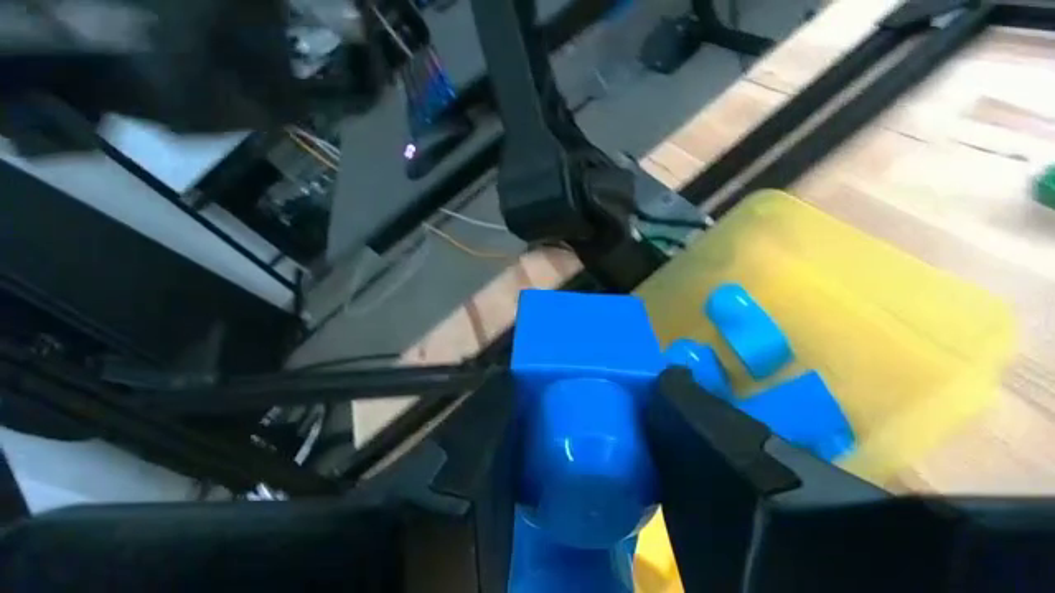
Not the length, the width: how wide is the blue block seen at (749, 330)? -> 1.2 inches.
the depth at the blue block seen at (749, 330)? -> 14.0 inches.
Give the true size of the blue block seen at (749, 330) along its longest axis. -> 2.7 inches.
